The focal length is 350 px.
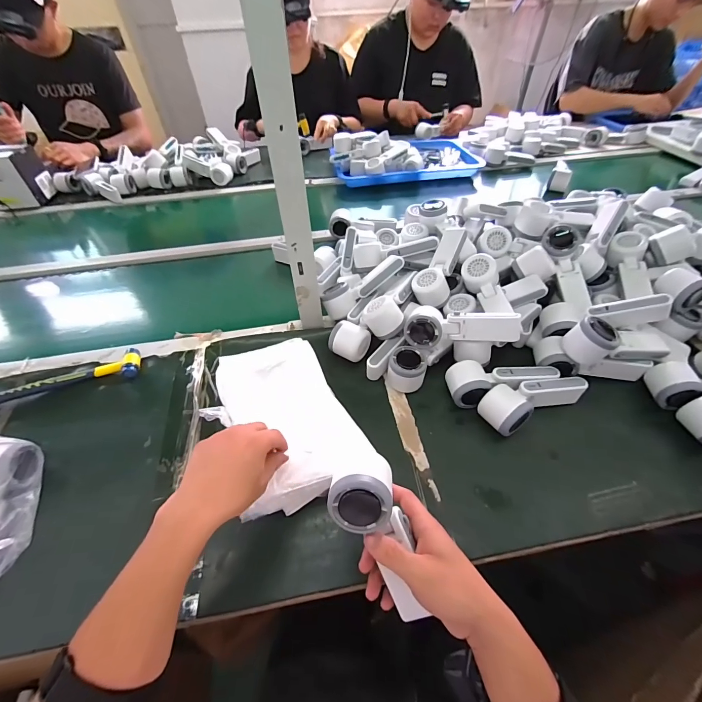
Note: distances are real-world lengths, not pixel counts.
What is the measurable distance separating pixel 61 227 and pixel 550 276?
1435 mm

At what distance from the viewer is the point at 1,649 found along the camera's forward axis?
0.377 m

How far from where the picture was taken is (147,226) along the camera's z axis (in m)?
1.797

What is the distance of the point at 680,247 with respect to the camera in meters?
0.604

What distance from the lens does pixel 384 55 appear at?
1556mm

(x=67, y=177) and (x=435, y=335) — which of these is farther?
(x=67, y=177)

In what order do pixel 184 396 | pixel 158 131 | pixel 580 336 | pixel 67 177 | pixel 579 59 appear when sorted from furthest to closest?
pixel 158 131, pixel 579 59, pixel 67 177, pixel 184 396, pixel 580 336

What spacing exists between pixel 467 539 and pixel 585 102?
6.216 ft

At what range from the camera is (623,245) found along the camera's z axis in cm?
62.9

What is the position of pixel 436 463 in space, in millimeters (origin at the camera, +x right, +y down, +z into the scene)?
(118, 155, 477)

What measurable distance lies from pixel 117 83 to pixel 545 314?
1.686m

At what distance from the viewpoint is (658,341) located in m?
0.527

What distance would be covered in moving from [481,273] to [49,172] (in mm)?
1369

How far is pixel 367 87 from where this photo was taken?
1.642 m

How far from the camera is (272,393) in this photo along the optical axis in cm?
50.4

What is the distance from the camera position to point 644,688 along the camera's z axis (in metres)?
0.499

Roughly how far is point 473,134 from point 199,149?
1.028 meters

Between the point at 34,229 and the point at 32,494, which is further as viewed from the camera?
the point at 34,229

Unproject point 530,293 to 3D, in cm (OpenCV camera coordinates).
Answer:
(29.5, -9.5, 57.1)

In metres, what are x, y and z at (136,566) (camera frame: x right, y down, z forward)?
(-0.177, 0.178, 0.286)

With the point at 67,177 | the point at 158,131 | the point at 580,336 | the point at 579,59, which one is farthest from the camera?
the point at 158,131

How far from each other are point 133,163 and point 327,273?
907mm
